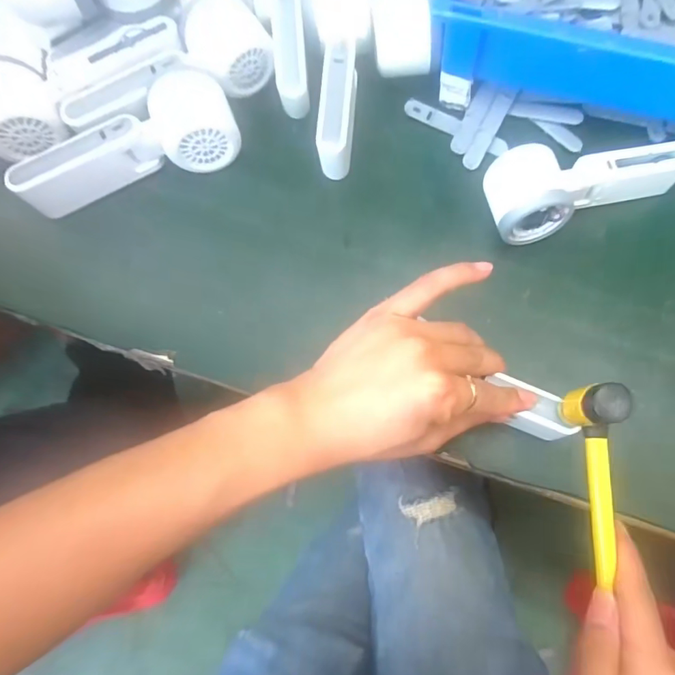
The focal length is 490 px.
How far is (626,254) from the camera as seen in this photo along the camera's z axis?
386mm

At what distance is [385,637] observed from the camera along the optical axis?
42.2 centimetres

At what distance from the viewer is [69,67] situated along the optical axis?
0.445 meters

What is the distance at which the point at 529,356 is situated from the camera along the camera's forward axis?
14.82 inches

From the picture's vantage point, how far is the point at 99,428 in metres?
0.596

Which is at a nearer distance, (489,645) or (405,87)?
(489,645)

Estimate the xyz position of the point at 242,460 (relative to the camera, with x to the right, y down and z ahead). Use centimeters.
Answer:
(-5.0, 7.1, 28.3)

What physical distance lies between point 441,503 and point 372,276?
0.218m

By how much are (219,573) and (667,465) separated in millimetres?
979

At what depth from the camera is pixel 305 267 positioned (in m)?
0.418

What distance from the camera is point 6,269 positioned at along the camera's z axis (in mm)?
446

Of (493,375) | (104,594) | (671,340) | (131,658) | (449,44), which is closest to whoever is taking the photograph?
(104,594)

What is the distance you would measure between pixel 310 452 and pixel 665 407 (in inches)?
11.01

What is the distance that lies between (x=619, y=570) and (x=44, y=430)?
556mm

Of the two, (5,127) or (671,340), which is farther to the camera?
(5,127)

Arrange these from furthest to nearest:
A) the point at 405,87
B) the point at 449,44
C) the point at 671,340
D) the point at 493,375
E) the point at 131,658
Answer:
the point at 131,658 > the point at 405,87 > the point at 449,44 > the point at 671,340 > the point at 493,375

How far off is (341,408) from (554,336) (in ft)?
0.648

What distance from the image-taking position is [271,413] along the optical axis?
0.963 ft

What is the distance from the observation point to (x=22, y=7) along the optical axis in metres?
0.435

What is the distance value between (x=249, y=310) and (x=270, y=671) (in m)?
0.310

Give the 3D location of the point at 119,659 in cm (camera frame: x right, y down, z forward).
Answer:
(-41.3, 63.1, 97.8)

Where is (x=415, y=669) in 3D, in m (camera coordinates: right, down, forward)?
(0.068, 0.289, 0.394)
